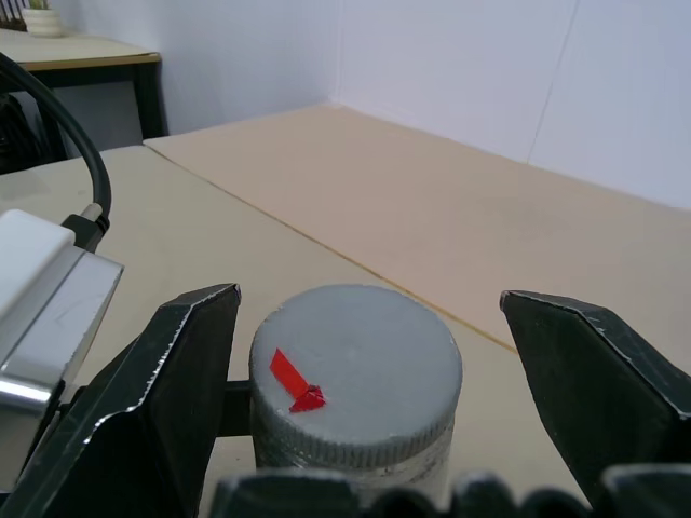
The lid near (356, 373) has a depth from the camera of 8.5 cm.
By my estimate, point (193, 308) is 7.7 cm from the camera.
From the lens, point (394, 407) is about 8.0 cm away.
The distance from point (204, 305) to the lid near (356, 373) is 3.3 cm.
Of point (325, 359) and point (176, 350), the camera is farther from point (325, 359).
In camera coordinates, point (588, 399) has a depth of 7.1 cm.
The distance between the camera and point (204, 305) comes out to 8.1 cm.
The camera is separated from point (186, 493) by 6.8 cm.
